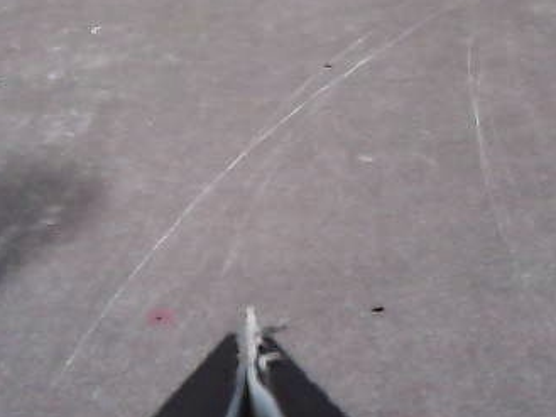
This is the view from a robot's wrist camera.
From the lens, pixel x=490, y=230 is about 35cm away.
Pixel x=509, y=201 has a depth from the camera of 37cm.
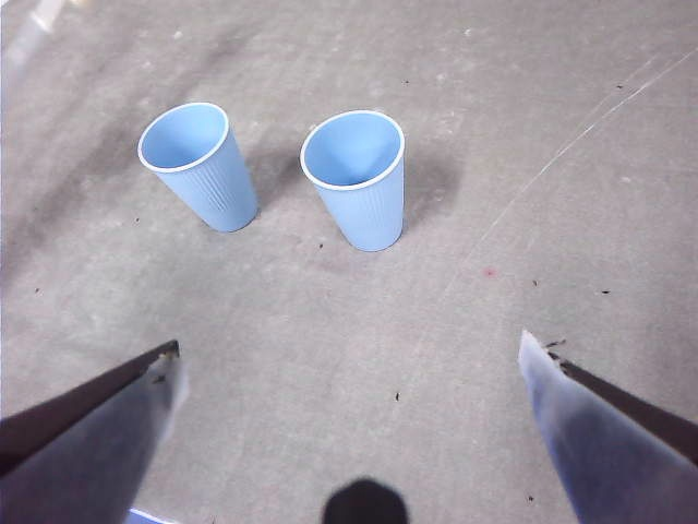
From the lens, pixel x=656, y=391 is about 35cm away.
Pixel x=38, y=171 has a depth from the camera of 60cm.
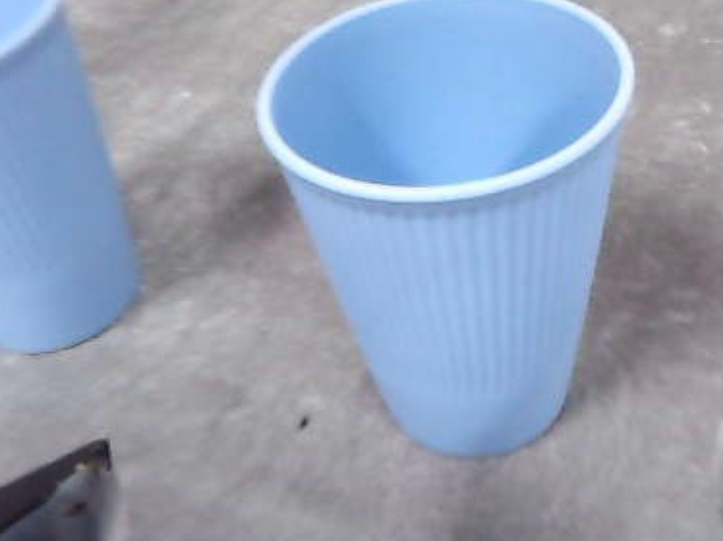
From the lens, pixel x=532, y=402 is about 23cm away.
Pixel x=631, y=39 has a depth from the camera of 38cm.
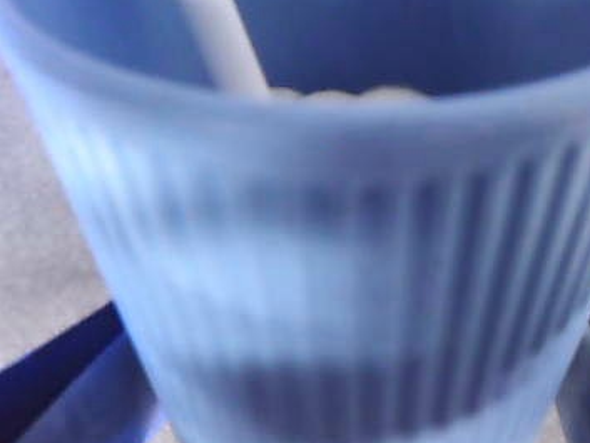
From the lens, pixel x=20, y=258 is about 21cm away.
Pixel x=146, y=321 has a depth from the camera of 8cm.
